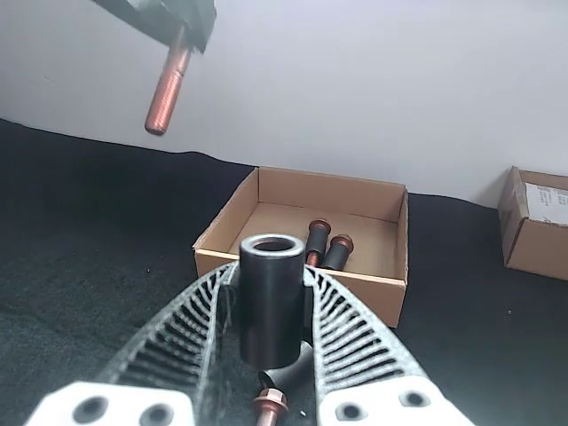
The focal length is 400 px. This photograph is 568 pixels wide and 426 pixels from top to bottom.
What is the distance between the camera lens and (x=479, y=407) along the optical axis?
0.238m

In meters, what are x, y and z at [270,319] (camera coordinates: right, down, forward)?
(-0.003, 0.033, 0.118)

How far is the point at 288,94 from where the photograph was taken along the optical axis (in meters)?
0.465

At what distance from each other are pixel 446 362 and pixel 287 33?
13.75 inches

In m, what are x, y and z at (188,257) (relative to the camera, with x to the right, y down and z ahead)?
(-0.082, 0.045, 0.358)

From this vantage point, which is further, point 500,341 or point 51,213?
point 51,213

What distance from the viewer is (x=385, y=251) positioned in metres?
0.365

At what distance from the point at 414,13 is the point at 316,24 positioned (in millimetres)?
96

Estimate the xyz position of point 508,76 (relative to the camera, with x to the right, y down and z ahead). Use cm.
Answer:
(21.6, -12.3, 38.4)

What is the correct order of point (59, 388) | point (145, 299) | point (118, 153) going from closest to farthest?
point (59, 388), point (145, 299), point (118, 153)

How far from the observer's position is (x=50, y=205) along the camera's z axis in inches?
17.34

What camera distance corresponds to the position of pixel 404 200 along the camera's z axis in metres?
0.382

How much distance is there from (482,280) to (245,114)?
0.317 m

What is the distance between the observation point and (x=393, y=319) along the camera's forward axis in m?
0.286

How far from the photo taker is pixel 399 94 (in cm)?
42.4

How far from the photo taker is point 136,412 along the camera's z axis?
0.071 metres

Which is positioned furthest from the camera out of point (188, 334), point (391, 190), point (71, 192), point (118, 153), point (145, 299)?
point (118, 153)

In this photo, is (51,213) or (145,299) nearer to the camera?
(145,299)

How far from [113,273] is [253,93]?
10.23 inches

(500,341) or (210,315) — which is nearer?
(210,315)

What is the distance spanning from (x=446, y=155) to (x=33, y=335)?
411 mm

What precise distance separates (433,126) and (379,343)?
1.246 feet

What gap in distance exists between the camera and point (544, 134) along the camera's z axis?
396 millimetres
